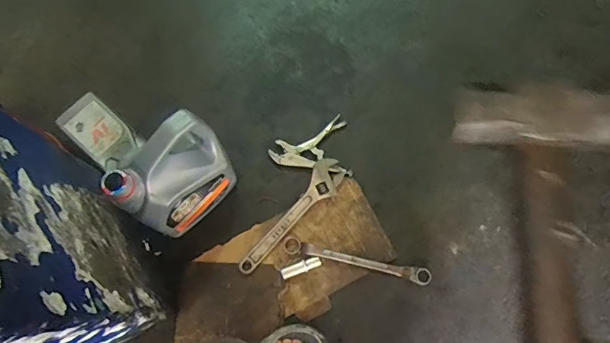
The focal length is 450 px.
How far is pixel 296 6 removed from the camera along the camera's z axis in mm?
1031

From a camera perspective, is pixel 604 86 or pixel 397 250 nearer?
pixel 397 250

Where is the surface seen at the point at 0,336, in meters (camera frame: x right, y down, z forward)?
(-0.269, 0.146, 0.398)

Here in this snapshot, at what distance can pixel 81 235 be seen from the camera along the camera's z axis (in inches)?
25.23

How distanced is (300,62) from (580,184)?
2.161 ft

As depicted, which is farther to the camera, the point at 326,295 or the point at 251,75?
the point at 251,75

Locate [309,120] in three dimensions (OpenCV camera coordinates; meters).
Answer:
(0.009, -0.111, 0.989)

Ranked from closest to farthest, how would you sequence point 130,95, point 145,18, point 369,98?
point 369,98, point 145,18, point 130,95

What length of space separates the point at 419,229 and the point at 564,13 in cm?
65.8

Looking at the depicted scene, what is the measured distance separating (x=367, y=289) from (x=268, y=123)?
1.350 ft

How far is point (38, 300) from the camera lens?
451 millimetres

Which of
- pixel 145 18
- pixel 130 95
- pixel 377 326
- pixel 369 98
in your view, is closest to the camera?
pixel 377 326

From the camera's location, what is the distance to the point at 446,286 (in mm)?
885

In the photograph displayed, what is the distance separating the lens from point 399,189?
3.576 feet

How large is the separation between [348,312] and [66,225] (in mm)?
536

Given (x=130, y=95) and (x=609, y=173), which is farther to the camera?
(x=130, y=95)

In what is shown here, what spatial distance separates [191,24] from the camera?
1262 millimetres

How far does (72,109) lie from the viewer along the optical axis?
37.20 inches

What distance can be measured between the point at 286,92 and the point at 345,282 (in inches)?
17.01

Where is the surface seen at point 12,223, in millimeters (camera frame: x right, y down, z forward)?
(-312, 55, 481)

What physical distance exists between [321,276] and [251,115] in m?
0.380

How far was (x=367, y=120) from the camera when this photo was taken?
3.303 ft

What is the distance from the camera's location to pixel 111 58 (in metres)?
1.167
